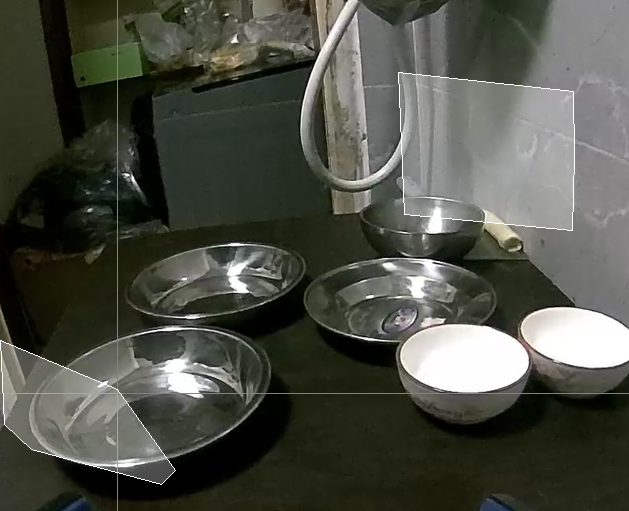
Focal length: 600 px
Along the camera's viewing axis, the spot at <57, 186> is 1.80 m out.
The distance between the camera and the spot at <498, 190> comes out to 0.66 m.
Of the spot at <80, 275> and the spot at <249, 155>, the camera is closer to the spot at <249, 155>.
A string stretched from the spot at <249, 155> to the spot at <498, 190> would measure 0.77 m.
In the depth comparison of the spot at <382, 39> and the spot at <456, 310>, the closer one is the spot at <456, 310>.
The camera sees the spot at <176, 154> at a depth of 1.31 m.
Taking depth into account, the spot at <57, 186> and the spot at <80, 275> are 0.30 m apart.
